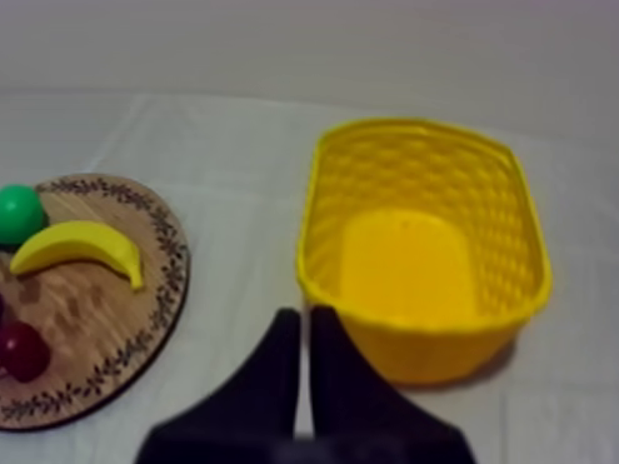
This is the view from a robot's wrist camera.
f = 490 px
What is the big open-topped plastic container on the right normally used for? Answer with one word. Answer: Storage
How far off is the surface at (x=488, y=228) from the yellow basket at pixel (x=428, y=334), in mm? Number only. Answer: 187
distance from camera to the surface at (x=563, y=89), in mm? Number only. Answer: 555
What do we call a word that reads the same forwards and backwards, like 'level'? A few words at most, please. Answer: A palindrome
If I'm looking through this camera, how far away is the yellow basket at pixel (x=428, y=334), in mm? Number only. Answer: 282
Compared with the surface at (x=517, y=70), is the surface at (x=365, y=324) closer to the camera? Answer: Yes
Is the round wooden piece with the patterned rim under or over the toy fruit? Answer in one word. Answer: Under
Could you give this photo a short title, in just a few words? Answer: Empty basket beside fruit
